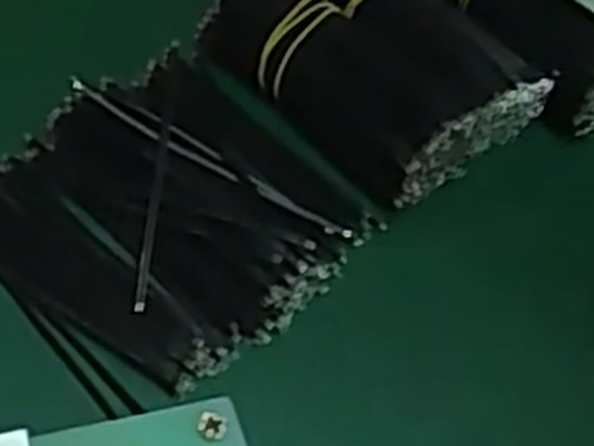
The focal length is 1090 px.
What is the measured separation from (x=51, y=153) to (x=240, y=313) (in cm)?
8.6

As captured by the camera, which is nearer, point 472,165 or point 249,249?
point 249,249

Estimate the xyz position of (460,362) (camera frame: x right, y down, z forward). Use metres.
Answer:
(0.048, 0.041, 0.327)

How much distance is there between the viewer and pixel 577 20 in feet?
1.295

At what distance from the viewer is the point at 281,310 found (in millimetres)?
319

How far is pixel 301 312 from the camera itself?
32.5 centimetres

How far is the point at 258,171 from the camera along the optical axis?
0.352 metres

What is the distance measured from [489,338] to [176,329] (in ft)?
0.312

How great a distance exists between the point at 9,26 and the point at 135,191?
384mm

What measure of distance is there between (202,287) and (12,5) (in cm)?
40.2

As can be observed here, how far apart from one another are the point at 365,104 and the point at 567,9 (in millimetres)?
84

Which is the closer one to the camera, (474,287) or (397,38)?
(474,287)

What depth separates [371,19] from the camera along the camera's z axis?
1.257ft

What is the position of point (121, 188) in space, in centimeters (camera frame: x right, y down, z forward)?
(-5.4, -1.1, 33.4)

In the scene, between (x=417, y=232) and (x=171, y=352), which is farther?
(x=417, y=232)

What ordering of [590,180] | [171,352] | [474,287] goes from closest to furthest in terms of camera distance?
1. [171,352]
2. [474,287]
3. [590,180]

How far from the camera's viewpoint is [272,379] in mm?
312

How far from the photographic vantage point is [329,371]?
31.7 cm

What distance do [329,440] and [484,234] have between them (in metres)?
0.093

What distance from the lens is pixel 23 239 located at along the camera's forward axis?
0.326 m

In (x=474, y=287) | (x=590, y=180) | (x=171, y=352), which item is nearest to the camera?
(x=171, y=352)

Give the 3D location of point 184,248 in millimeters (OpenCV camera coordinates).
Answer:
(-34, 8, 324)

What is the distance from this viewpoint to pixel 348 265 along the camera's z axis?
0.340 meters
